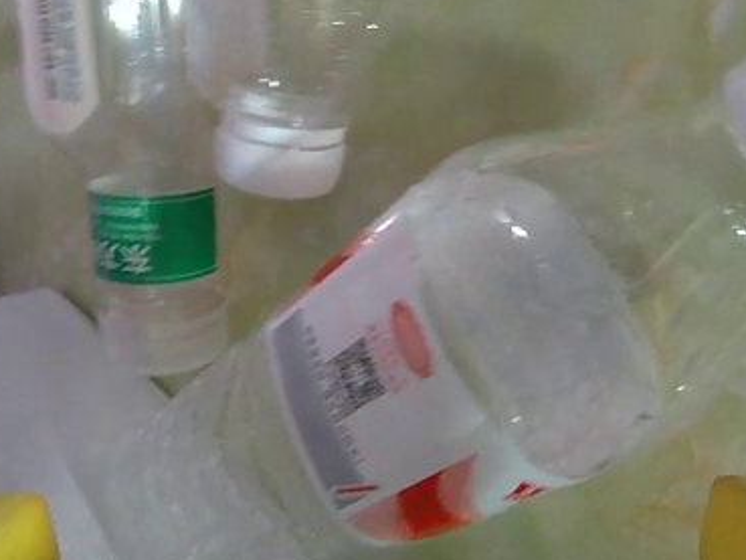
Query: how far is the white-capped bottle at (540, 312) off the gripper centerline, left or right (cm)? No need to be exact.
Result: right: 3 cm
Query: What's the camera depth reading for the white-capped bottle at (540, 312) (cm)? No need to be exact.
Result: 13 cm
